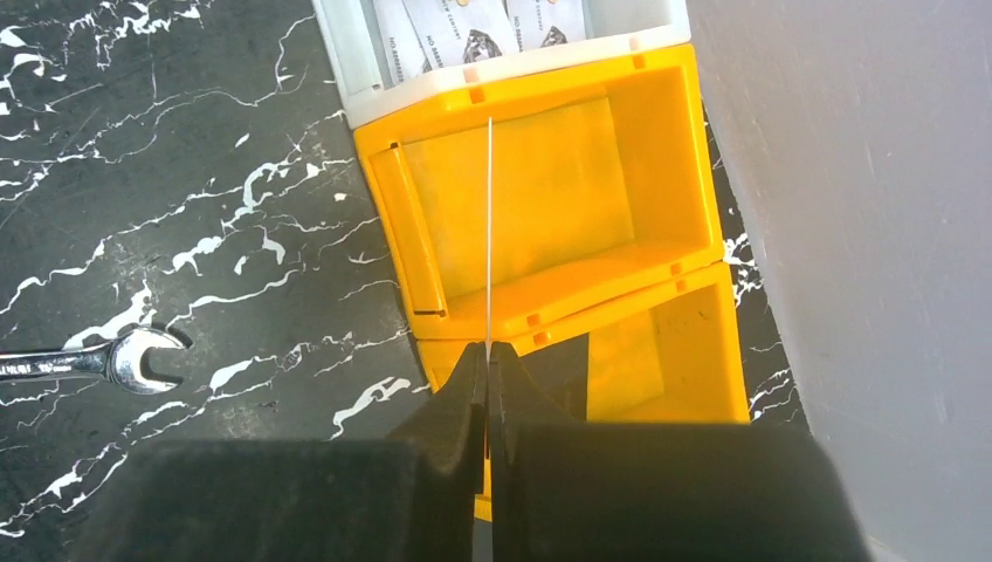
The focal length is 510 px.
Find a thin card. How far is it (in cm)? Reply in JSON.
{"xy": [538, 29], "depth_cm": 31.0}
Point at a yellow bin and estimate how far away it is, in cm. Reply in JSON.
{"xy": [604, 204], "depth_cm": 34.7}
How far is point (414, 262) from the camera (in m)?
0.278
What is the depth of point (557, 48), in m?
0.244
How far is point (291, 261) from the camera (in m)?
0.296
